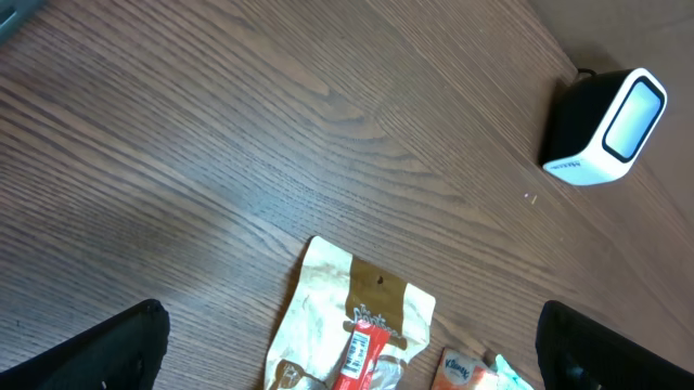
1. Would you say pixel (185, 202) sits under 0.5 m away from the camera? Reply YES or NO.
YES
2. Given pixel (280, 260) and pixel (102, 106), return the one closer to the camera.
pixel (102, 106)
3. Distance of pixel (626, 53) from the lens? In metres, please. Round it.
0.42
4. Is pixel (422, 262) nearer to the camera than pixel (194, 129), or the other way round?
pixel (194, 129)
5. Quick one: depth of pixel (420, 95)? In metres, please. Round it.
0.34
